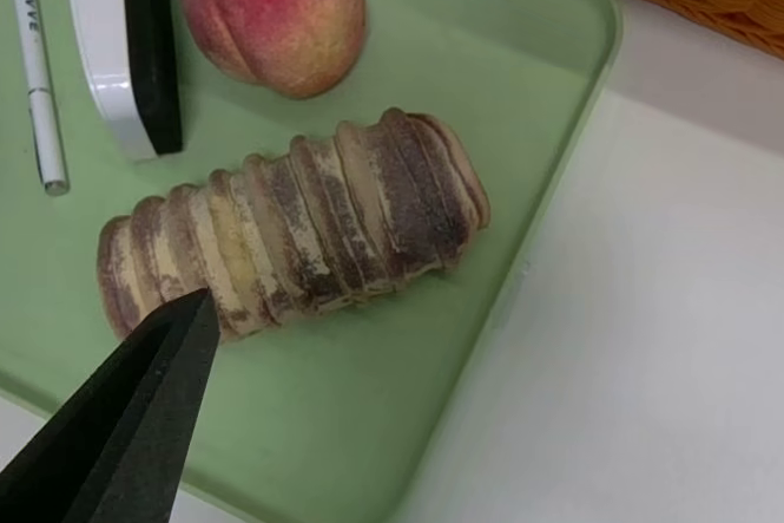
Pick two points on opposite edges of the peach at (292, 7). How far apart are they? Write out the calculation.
Actual span ≈ 6.9 cm
Opposite edges: (183, 7), (364, 7)
Apparent span = 364 − 183 = 181 px
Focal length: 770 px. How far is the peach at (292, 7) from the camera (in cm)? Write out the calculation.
Depth = focal length × actual span / apparent span = 770 × 6.9 / 181 = 29.4 cm
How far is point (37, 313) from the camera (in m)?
0.324
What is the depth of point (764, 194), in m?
0.316
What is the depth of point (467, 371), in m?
0.306
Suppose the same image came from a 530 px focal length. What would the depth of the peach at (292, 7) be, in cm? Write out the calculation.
Depth = focal length × actual span / apparent span = 530 × 6.9 / 181 = 20.2 cm
